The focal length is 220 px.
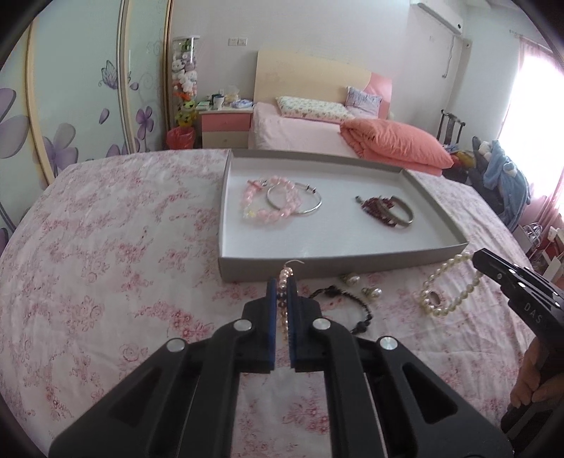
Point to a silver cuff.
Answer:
(404, 211)

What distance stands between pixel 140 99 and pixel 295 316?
1781 mm

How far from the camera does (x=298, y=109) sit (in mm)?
1533

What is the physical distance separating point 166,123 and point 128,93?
2.751ft

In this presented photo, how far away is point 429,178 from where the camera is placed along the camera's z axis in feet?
1.445

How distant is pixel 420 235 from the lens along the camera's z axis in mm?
266

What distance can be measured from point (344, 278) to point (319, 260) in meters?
0.043

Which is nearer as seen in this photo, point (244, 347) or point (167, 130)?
point (244, 347)

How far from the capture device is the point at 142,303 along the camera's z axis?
0.498ft

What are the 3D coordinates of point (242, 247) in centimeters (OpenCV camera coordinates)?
(-3.9, 1.8, 21.2)

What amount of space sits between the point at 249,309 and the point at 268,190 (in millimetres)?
209

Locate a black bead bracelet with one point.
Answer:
(353,310)

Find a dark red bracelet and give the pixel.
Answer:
(377, 210)

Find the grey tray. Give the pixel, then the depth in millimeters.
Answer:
(317,270), 185 millimeters

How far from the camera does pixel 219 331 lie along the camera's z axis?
72 mm

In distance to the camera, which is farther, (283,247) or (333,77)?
(333,77)

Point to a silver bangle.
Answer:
(296, 199)

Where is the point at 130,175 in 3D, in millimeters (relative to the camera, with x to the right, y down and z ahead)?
(-247, -88, 285)

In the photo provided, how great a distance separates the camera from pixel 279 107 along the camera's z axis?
5.414 feet

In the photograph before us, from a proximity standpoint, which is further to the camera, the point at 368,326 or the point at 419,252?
the point at 419,252

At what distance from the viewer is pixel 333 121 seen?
1604mm

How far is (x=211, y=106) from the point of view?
159.2cm

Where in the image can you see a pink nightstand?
(226,129)
